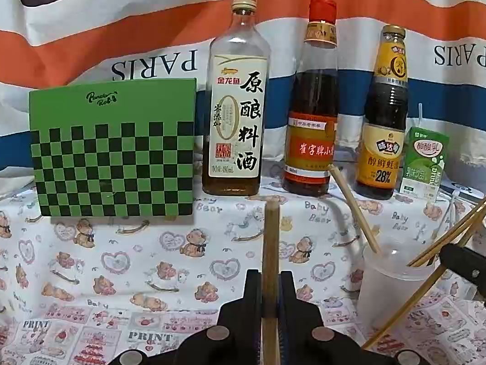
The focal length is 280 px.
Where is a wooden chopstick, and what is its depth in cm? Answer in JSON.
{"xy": [440, 271], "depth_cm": 18.5}
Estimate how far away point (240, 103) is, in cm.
29.0
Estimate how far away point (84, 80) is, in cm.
28.0
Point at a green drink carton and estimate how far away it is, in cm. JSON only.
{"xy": [425, 149], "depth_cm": 37.1}
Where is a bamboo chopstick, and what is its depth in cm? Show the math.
Location: (334, 170)
Endpoints: (331, 163), (380, 254)
Apparent size = √((380 - 331)² + (254 - 163)²) = 103 px
True size ≈ 12.3 cm
Distance from the camera = focal length · true size / apparent size = 280 · 12.3 / 103 = 33.4 cm
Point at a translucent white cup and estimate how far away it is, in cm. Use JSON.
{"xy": [389, 284], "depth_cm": 29.5}
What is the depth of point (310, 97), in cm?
31.2
